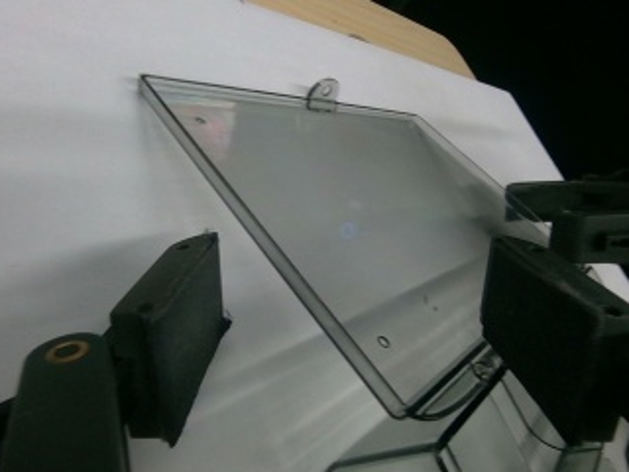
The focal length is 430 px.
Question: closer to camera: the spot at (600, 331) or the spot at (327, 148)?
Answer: the spot at (600, 331)

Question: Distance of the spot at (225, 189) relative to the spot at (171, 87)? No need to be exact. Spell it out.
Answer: forty-four millimetres

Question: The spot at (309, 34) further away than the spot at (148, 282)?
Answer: yes

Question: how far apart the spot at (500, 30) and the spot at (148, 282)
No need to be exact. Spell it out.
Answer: one thousand two hundred twenty-two millimetres

